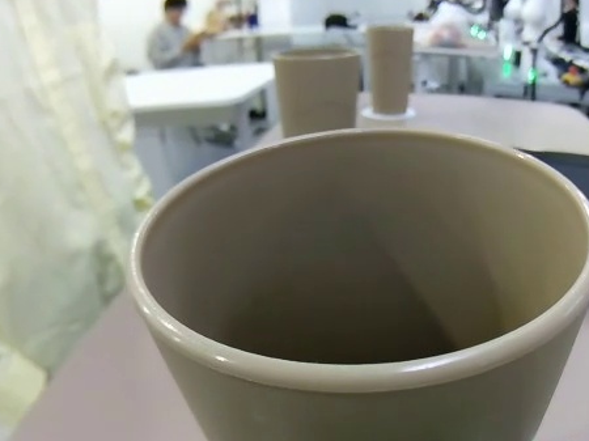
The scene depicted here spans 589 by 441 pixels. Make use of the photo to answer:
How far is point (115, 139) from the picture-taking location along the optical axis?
727 millimetres

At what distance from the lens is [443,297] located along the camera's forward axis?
123 mm

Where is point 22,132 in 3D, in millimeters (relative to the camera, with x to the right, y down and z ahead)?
(-314, -106, 485)

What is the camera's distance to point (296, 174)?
0.116 meters

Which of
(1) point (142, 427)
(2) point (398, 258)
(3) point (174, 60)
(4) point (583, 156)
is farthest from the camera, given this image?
(3) point (174, 60)

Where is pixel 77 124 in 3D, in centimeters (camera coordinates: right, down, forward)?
(-28.4, -12.8, 57.5)

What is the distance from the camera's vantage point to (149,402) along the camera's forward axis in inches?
10.68

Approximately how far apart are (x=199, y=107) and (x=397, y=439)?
1.138 meters

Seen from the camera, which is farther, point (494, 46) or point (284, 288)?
point (494, 46)

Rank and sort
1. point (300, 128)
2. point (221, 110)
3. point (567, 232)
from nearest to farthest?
1. point (567, 232)
2. point (300, 128)
3. point (221, 110)

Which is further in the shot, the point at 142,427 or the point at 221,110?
the point at 221,110

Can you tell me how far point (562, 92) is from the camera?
191.5 centimetres

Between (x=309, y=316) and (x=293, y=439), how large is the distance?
0.069 metres

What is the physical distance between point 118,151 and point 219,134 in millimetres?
3118

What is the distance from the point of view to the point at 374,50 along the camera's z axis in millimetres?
771

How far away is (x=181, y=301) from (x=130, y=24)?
5527 mm

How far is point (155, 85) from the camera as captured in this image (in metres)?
1.388

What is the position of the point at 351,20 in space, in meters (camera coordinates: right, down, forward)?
(0.361, -1.360, 3.029)

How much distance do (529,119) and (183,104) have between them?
0.775 meters

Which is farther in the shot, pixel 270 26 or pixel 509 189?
pixel 270 26

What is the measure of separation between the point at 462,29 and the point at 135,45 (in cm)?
405.0

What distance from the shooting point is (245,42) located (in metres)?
3.769

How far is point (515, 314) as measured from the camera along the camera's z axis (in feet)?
0.342
